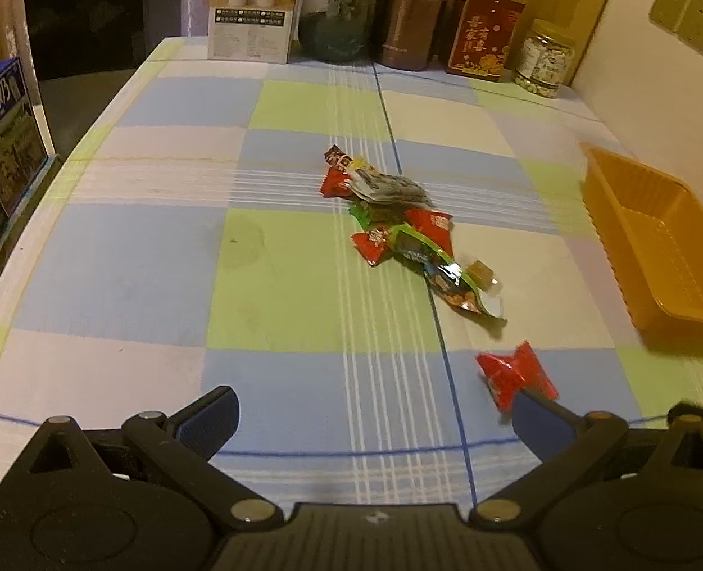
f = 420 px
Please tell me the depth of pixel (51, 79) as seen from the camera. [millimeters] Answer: 711 mm
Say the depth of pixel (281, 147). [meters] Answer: 0.457 m
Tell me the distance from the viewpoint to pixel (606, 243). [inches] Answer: 16.5 in
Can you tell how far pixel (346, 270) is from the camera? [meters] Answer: 0.356 m
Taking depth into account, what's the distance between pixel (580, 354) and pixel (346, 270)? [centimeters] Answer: 22.0 cm
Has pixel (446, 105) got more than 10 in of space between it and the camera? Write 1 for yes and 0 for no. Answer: 1
